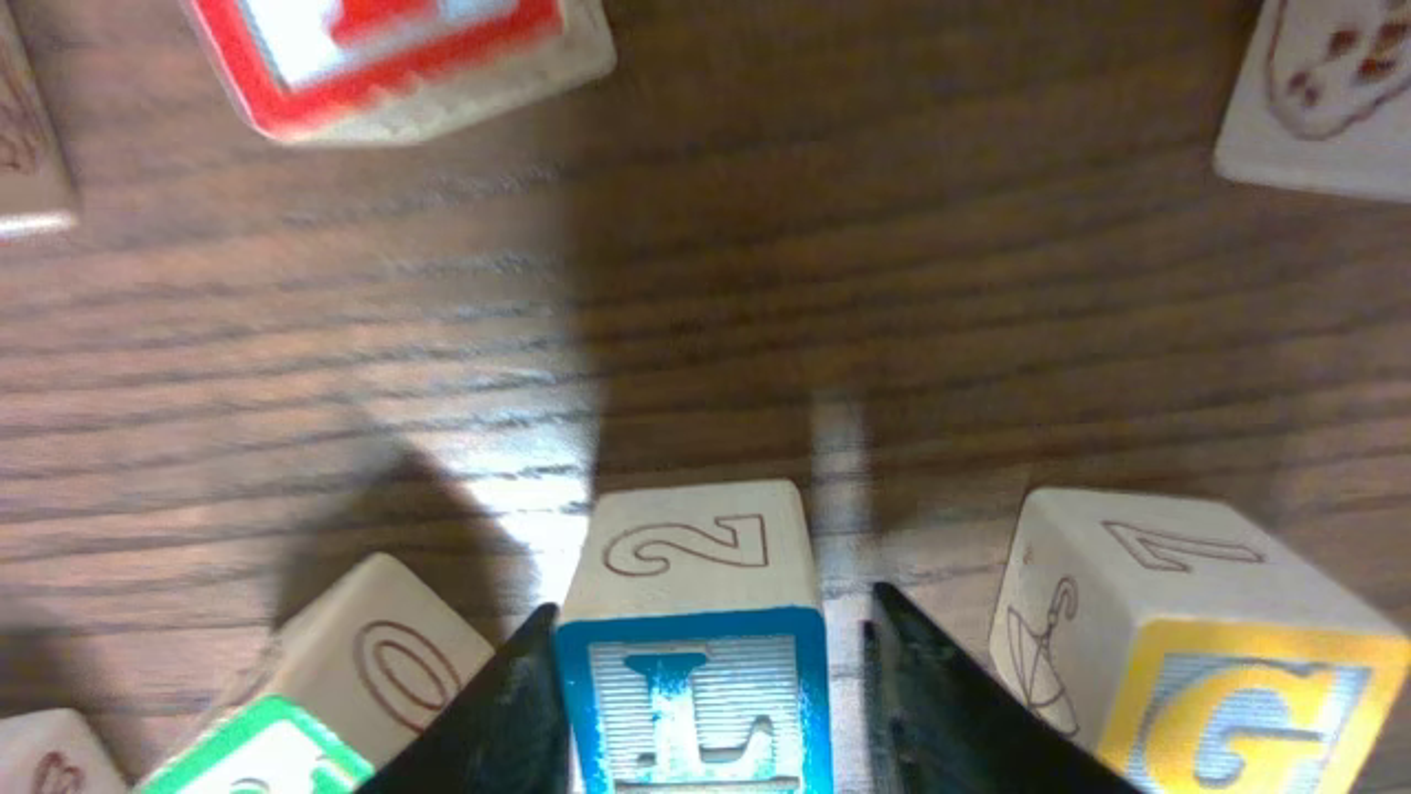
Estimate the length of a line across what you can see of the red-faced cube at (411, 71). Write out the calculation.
Actual span ≈ 4.1 cm
Opposite edges: (221, 71), (607, 71)
Span in pixels = 607 − 221 = 386 px
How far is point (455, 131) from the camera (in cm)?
9.0
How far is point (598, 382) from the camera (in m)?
0.101
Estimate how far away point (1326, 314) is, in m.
0.095
